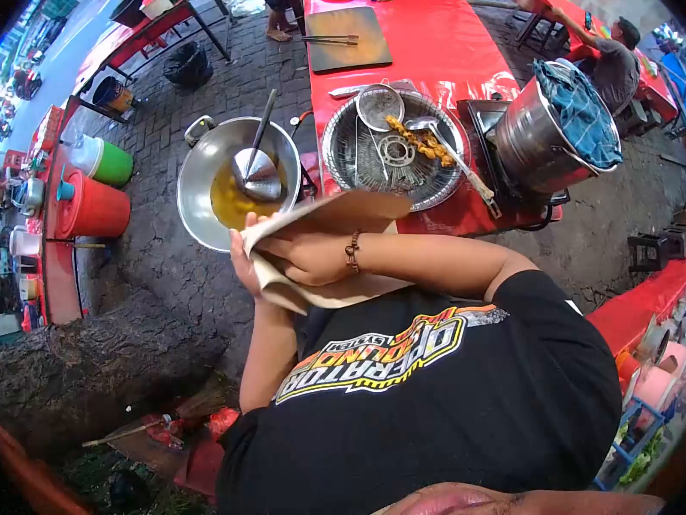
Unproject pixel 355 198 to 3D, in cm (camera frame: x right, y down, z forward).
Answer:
(2.0, -10.1, 44.3)

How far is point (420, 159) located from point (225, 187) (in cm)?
66.6

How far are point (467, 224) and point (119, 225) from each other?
2.319 meters

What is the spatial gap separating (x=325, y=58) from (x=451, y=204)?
0.639m

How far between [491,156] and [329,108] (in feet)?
1.640

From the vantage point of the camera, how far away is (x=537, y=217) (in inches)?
24.72

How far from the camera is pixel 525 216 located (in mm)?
633

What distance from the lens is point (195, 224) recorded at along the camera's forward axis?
0.762m

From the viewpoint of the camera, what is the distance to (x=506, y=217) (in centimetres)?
64.4

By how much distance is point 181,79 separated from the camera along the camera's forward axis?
1.349 meters

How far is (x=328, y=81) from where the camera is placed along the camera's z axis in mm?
715

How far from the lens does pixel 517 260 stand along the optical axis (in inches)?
12.34

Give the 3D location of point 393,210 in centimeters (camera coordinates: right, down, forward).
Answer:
(9.1, -8.5, 46.4)

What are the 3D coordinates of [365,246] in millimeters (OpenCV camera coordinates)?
(31, -15, 366)

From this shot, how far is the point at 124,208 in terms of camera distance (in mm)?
1563

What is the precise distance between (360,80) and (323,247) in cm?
66.6

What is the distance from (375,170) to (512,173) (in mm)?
365

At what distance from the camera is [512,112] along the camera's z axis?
0.438 metres
